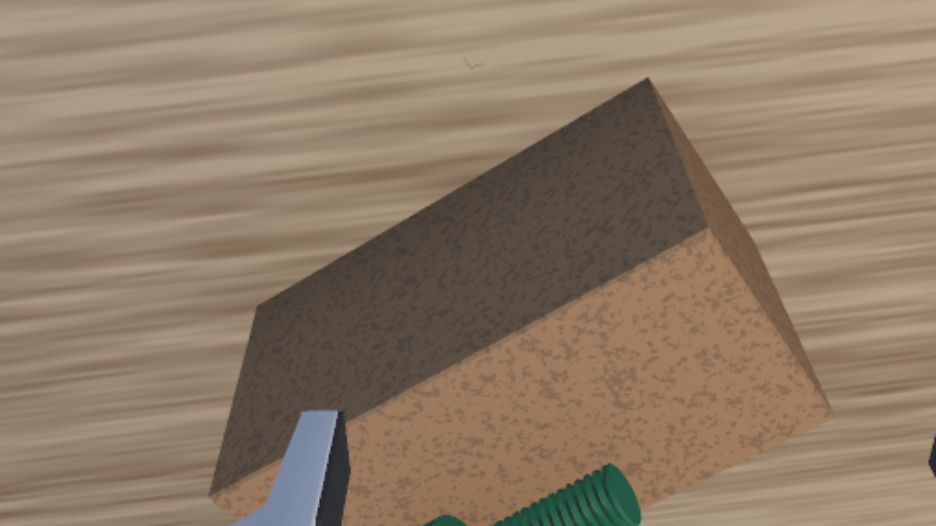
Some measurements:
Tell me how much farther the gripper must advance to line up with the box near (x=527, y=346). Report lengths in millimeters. ~62 millimeters
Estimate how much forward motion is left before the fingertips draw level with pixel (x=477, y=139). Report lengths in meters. ~0.138 meters
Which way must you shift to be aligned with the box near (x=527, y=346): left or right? left
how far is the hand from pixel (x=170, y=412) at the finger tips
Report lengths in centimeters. ~22.5 centimeters
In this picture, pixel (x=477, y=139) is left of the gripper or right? left
